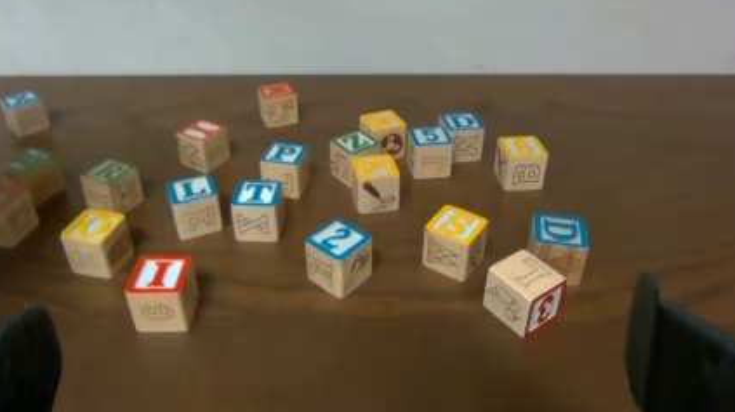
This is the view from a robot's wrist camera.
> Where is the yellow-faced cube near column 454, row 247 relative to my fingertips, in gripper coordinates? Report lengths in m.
Right 0.068 meters, down 0.122 meters and forward 0.213 meters.
